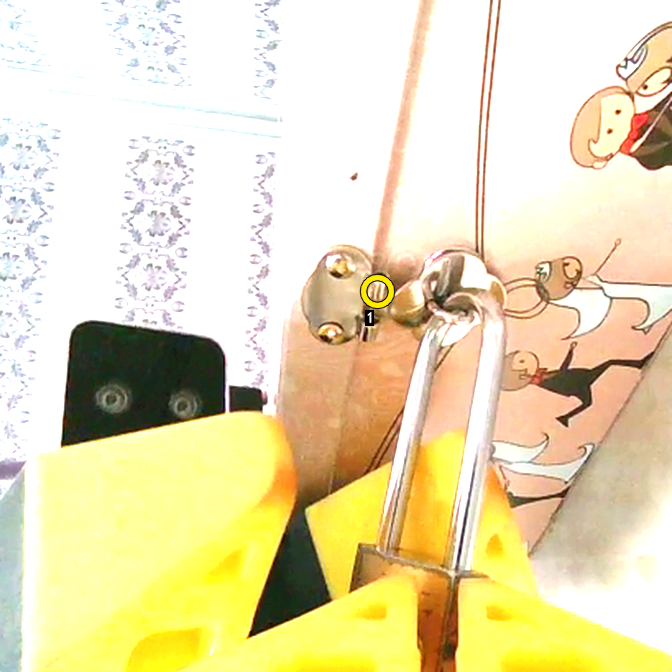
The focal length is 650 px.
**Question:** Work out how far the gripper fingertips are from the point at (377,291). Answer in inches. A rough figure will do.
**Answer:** 2 inches

